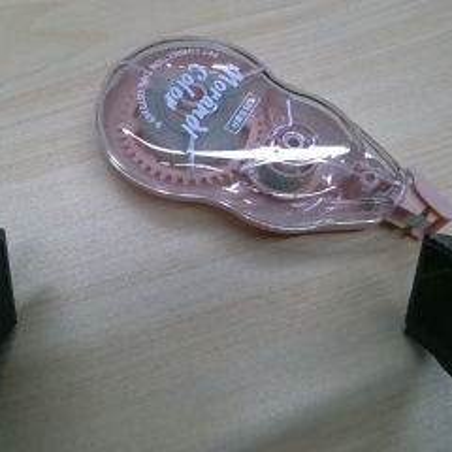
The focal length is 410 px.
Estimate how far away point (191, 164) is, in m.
0.105
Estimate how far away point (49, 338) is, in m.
0.098
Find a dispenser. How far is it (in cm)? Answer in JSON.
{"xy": [249, 142], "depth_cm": 10.4}
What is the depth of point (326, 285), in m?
0.103
